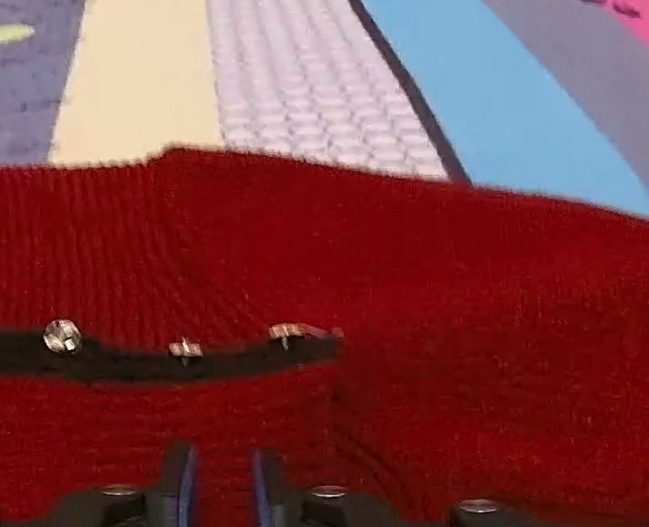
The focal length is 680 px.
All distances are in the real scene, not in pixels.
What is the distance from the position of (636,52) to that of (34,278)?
1.481 ft

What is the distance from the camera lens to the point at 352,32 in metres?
0.448

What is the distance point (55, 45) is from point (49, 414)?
1.101 feet

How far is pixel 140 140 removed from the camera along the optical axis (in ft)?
1.144

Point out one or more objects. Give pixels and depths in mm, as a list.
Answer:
- sweater (140, 258): 255 mm

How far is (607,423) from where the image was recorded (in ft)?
0.663

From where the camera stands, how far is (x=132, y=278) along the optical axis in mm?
246

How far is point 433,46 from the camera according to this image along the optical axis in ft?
1.433

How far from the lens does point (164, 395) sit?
0.644 ft

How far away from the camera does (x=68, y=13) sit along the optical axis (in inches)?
19.03

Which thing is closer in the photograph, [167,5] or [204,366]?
[204,366]

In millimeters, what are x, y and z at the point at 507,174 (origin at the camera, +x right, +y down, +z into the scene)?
(93, -45, 332)

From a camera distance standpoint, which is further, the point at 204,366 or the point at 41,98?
the point at 41,98

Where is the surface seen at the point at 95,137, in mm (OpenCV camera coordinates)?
(-122, -70, 351)

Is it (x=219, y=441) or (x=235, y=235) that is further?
(x=235, y=235)

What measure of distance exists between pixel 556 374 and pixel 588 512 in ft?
0.155

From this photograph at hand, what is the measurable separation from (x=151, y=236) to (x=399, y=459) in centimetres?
13.5

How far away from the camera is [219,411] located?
7.48 inches
